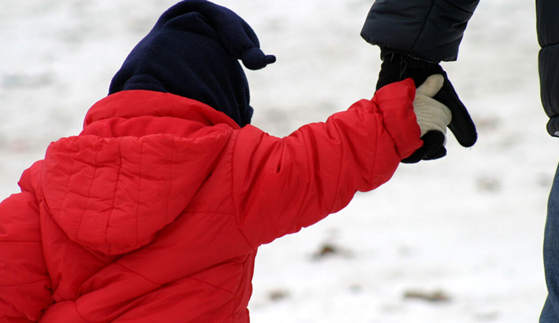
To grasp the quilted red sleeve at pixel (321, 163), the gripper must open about 0.12 m.
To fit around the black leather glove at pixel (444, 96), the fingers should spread 0.12 m.
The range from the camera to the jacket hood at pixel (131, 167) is 1.19 m.
